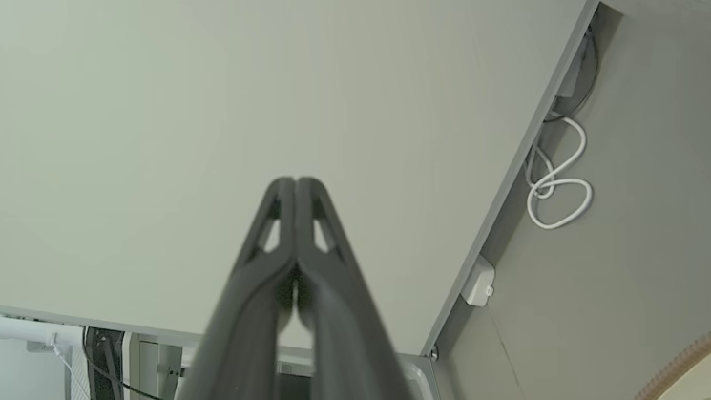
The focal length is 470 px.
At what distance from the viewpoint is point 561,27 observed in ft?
2.381

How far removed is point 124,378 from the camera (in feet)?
3.660

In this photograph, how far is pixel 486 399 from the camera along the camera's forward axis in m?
0.978

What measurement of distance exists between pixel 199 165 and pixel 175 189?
0.070m

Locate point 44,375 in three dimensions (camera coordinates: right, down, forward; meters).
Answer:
(-0.758, 0.433, 1.074)

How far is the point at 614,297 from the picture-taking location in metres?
0.698

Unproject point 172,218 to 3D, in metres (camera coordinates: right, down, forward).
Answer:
(-0.342, 0.035, 0.843)

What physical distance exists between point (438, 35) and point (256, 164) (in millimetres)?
363

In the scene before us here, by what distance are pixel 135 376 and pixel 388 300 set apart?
676 mm

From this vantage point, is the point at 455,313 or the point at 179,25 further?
the point at 455,313

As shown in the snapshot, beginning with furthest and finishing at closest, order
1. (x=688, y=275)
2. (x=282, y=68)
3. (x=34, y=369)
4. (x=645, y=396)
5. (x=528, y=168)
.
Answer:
(x=34, y=369), (x=528, y=168), (x=282, y=68), (x=688, y=275), (x=645, y=396)

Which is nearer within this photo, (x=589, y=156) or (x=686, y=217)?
(x=686, y=217)

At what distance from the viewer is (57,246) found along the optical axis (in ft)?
2.789

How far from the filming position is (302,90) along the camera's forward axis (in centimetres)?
73.0

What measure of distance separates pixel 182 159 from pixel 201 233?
0.162 metres

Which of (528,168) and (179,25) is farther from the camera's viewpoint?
(528,168)

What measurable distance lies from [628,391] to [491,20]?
539 mm

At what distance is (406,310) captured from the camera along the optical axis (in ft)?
3.406

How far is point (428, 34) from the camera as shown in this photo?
2.314ft

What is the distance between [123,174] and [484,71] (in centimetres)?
63.1

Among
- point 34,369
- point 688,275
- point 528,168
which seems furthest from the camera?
point 34,369

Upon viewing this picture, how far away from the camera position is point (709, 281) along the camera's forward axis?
56.8 centimetres

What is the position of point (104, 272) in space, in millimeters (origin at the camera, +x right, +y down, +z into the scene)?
(-506, 148, 898)
